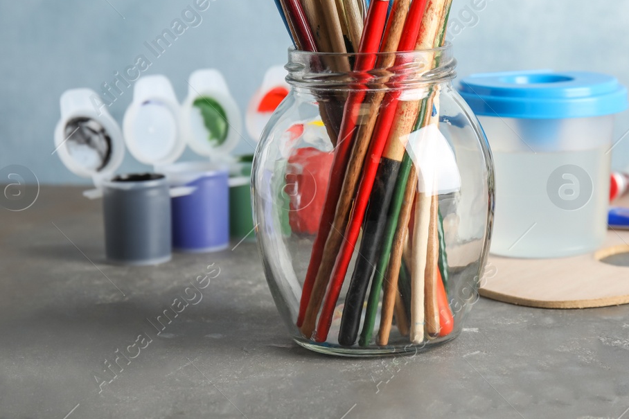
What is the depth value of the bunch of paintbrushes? 58.9 cm
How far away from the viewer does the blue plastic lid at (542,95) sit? 73.3 cm
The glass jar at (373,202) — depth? 57.4 cm
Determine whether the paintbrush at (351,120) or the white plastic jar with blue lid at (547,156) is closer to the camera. the paintbrush
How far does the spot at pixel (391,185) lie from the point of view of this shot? 57.4 cm
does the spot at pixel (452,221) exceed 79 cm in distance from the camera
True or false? false
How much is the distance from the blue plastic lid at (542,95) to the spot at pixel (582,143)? 3.0 cm
